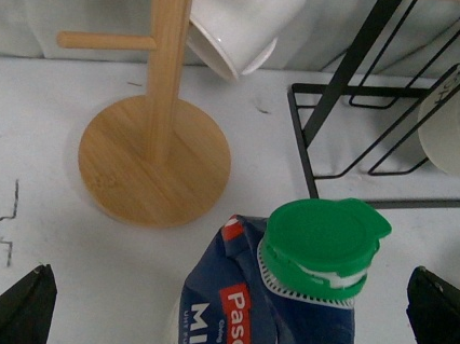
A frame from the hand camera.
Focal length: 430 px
fingertips to the green cap at (323, 243) under 7.8 cm? Answer yes or no.

Yes

